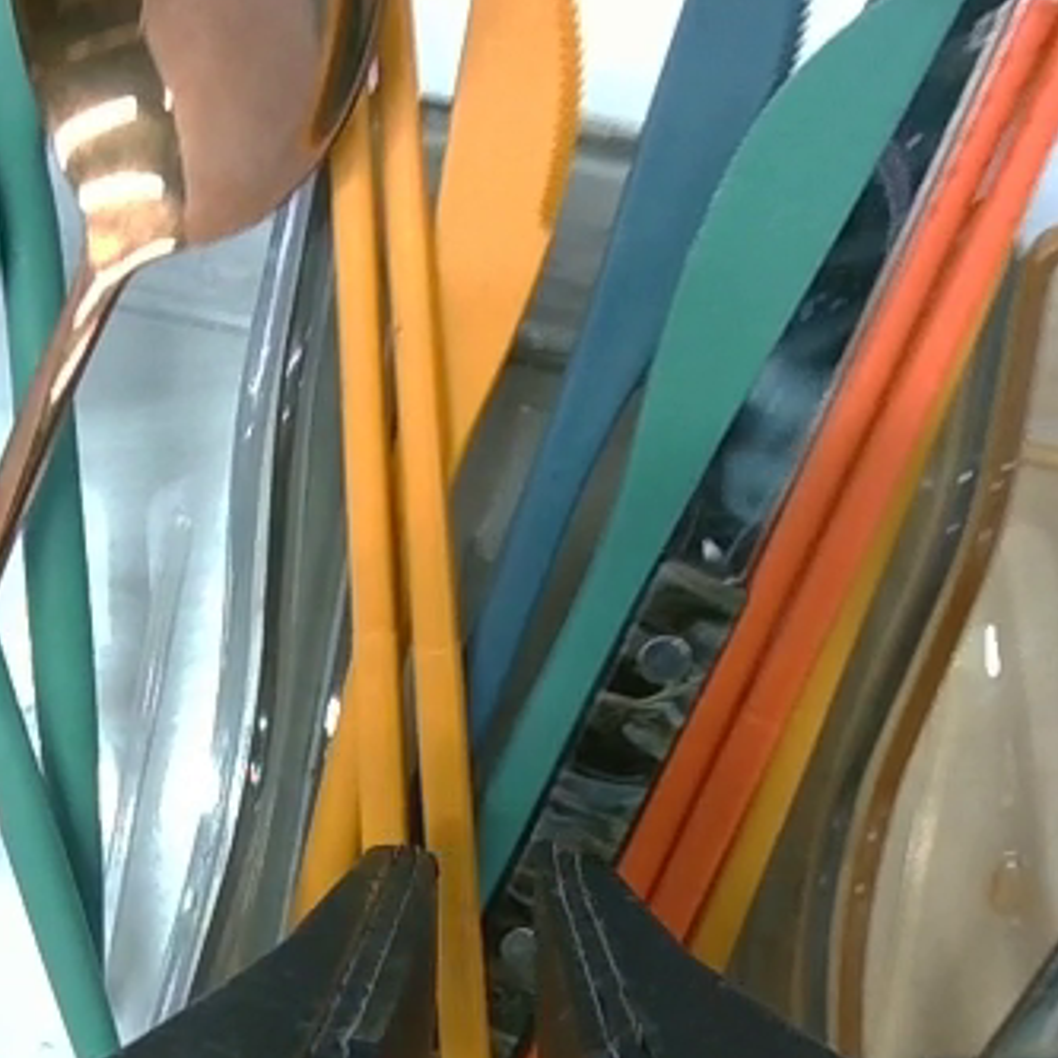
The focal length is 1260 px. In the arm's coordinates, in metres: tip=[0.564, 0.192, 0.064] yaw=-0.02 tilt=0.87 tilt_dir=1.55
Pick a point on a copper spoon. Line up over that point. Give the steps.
Copper spoon: at (198, 68)
Where the gripper would land: (461, 858)
Offset right in the image ≈ -0.025 m
Offset up in the image ≈ 0.079 m
Image right, in the arm's axes = (cos(yaw), sin(yaw)) = (cos(-0.02), sin(-0.02)) = (1.000, -0.020)
Image up, in the arm's axes = (-sin(yaw), cos(yaw)) = (0.020, 1.000)
Move = offset right × image right + offset up × image up = -0.025 × (1.000, -0.020) + 0.079 × (0.020, 1.000) = (-0.023, 0.080) m
Target = tip + move = (0.564, 0.192) + (-0.023, 0.080) = (0.541, 0.272) m
Length of the move = √((-0.023)² + 0.080²) = 0.083 m
Lined up to begin with (within 0.02 m)? 0.083 ≥ 0.02, so no
